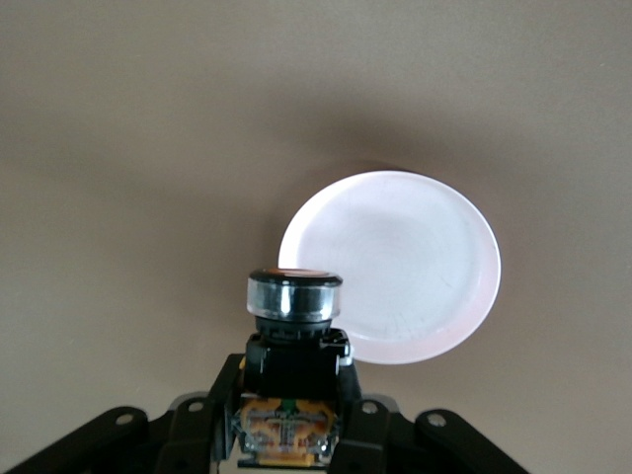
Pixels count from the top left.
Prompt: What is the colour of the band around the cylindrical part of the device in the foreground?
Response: The band is silver.

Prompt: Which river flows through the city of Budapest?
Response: The Danube flows through Budapest.

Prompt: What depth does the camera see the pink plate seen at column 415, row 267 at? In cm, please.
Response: 33.2

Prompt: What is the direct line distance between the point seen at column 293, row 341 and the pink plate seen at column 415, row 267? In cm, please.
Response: 21.4

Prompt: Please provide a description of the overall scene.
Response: A pale, round dish rests on a plain greyish-brown surface, with soft shadows around it. In the foreground, a dark mechanical device with a silver-banded cylindrical part extends from the bottom edge and partly overlaps the dish.

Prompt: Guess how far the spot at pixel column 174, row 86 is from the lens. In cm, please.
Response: 30.7

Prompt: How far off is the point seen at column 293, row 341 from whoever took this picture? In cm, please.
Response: 14.1

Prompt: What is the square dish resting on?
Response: The dish is in fact round, and it rests on a plain, flat surface.

